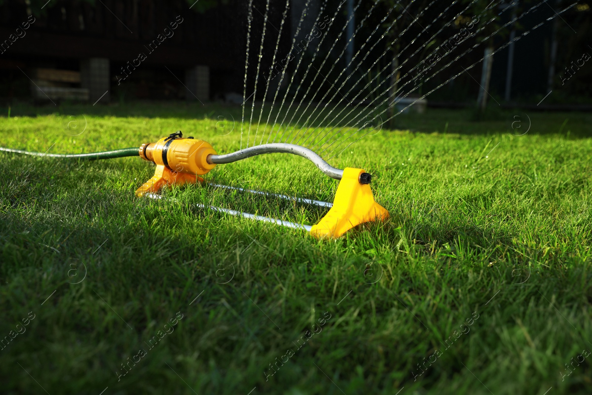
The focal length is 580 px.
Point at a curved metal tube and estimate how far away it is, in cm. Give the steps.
Position in the image: (278, 150)
Edge pixels: (208, 156), (342, 170)
Size in pixels = √((342 − 208)² + (170 − 156)²) = 135 px
Real size ≈ 29.3 cm
Distance from the camera = focal length × real size / size in pixels = 580 × 29.3 / 135 = 125.9 cm
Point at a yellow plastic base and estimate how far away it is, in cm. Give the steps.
Position in the image: (349, 207)
Edge pixels: (321, 237), (369, 184)
Size in pixels = √((369 − 321)² + (237 − 184)²) = 72 px
Real size ≈ 14.0 cm
Distance from the camera = focal length × real size / size in pixels = 580 × 14.0 / 72 = 112.8 cm
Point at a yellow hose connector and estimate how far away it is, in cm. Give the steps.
Position in the image: (176, 161)
Edge pixels: (135, 190), (212, 148)
Size in pixels = √((212 − 135)² + (190 − 148)²) = 88 px
Real size ≈ 21.4 cm
Distance from the camera = focal length × real size / size in pixels = 580 × 21.4 / 88 = 141.0 cm
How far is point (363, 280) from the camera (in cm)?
99.5
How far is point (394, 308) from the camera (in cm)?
92.3
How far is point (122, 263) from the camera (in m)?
1.02
